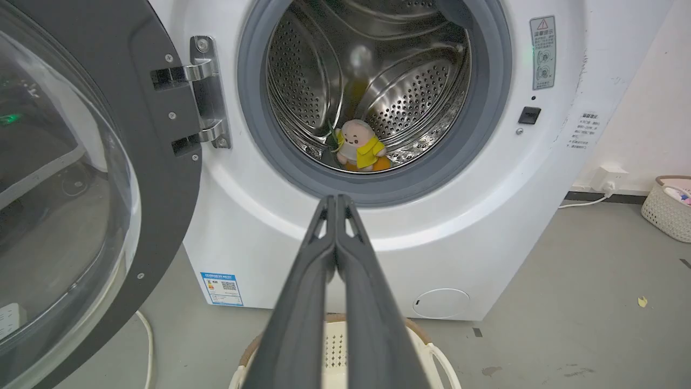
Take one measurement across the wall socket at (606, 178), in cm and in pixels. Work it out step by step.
Actual size ~ 11.1 cm
Edges: (595, 172), (621, 186)
Size in pixels = sqrt((621 - 595)**2 + (186 - 172)**2) = 30 px
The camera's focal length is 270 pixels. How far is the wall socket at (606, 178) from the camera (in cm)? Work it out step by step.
Depth = focal length * actual size / size in pixels = 270 * 11.1 / 30 = 99.9 cm
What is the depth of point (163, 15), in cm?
27.3
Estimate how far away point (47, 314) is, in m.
0.24
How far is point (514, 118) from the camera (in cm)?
33.8
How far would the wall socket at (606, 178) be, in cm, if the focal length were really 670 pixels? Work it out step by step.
Depth = focal length * actual size / size in pixels = 670 * 11.1 / 30 = 247.9 cm
